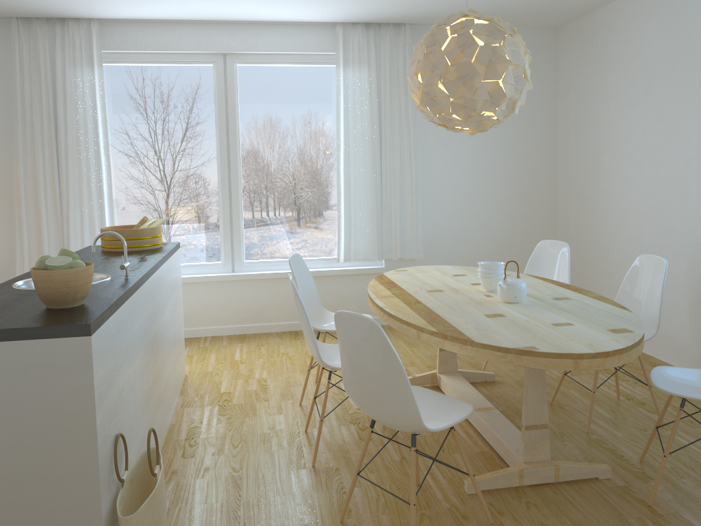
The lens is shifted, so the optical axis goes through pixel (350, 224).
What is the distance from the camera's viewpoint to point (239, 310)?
5.38 metres

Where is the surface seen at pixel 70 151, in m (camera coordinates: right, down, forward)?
(-2.29, -0.60, 4.96)

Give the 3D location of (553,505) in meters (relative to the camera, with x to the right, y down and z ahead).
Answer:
(0.84, 1.17, 2.52)

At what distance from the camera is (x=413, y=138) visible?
5435 mm

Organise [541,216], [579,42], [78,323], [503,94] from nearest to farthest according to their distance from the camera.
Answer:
[78,323] → [503,94] → [579,42] → [541,216]

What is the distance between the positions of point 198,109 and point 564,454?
3.94 m

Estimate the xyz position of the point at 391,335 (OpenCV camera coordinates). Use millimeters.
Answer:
(352, 955, 5238)

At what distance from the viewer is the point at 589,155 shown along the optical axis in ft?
17.1

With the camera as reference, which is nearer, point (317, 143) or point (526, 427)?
point (526, 427)

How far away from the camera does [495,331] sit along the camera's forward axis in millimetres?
2531

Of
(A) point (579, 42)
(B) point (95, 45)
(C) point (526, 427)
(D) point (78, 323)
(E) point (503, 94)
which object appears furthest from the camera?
(A) point (579, 42)

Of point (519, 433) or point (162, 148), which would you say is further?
point (162, 148)

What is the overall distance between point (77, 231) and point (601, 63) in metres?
4.53

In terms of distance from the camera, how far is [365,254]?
5390 millimetres

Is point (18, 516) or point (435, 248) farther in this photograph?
point (435, 248)

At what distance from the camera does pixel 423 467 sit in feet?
9.44

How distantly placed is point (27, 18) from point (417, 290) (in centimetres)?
391

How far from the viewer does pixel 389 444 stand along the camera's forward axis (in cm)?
312

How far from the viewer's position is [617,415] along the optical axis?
11.2 ft

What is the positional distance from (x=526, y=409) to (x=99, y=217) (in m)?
3.85

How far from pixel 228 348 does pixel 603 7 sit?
413cm

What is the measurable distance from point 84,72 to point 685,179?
461cm

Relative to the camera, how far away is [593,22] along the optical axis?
5.08 m
